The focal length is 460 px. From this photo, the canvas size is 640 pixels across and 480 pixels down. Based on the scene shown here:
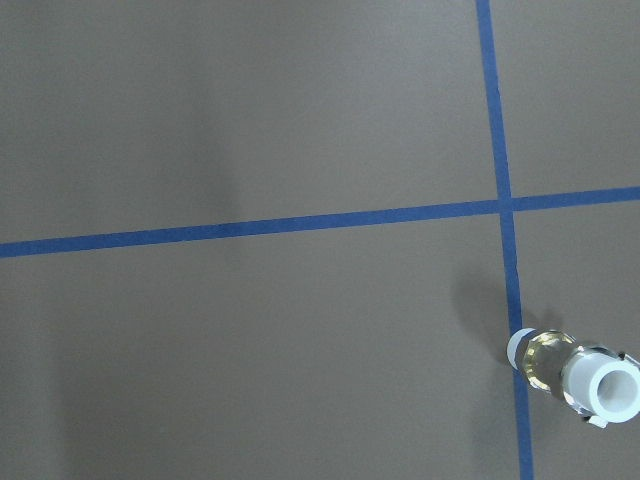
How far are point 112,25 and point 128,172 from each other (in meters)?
0.105

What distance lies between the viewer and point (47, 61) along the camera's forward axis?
12.87 inches

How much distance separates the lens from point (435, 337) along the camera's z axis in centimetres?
33.8

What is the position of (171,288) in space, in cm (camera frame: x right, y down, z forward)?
(-10.6, 3.3, 33.1)

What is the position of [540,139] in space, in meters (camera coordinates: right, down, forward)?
(0.162, -0.075, 0.340)

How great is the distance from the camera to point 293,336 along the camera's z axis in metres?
0.334

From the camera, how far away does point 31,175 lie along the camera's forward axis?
1.073 ft

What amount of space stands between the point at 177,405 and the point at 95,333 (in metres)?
0.078

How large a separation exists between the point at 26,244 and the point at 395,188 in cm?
26.5

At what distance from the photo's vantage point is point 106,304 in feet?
1.081

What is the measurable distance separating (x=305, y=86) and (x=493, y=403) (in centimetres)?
26.8

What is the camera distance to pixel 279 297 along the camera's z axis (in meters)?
0.333

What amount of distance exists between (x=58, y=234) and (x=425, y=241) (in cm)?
26.2

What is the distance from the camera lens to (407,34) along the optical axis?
0.336 m

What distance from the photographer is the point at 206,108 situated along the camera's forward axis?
331mm

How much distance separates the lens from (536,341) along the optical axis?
30.4 centimetres

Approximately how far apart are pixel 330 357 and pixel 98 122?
0.235 meters

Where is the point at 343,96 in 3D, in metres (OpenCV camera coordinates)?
(0.017, -0.105, 0.334)
